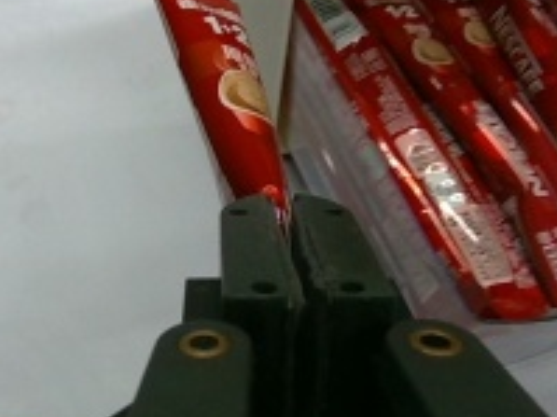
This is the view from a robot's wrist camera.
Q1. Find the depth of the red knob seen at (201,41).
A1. This image doesn't seem to have a red knob in it.

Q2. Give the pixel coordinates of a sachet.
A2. (228,99)

